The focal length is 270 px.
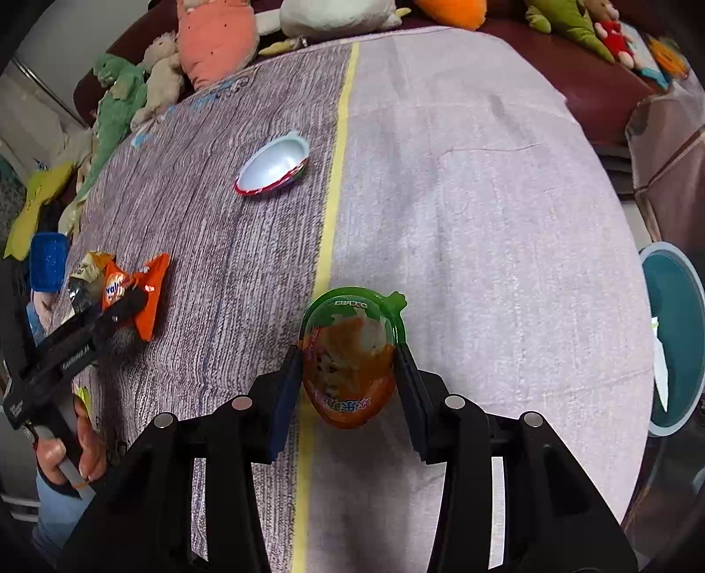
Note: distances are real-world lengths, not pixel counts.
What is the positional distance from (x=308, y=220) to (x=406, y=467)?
183 millimetres

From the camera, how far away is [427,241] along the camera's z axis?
0.556 ft

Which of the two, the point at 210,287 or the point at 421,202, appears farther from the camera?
the point at 210,287

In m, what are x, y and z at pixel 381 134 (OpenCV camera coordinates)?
(0.029, -0.132, 0.212)

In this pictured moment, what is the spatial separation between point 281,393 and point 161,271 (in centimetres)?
19.3

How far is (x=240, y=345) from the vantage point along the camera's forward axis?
0.180 meters

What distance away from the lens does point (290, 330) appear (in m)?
0.173

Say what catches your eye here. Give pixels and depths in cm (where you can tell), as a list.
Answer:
- egg capsule [352,366]: 10.1 cm
- teal bin [674,331]

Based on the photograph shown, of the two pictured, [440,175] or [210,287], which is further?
[210,287]

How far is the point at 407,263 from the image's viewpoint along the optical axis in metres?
0.169

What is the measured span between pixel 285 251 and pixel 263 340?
0.067 m

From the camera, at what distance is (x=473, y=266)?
156 mm

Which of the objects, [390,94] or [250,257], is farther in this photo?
[390,94]

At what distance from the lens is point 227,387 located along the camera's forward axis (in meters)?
0.170

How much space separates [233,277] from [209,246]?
49 millimetres

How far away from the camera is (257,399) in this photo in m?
0.077

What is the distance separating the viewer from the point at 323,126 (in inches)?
9.32

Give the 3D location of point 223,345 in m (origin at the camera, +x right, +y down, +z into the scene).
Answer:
(-0.093, 0.045, 0.184)
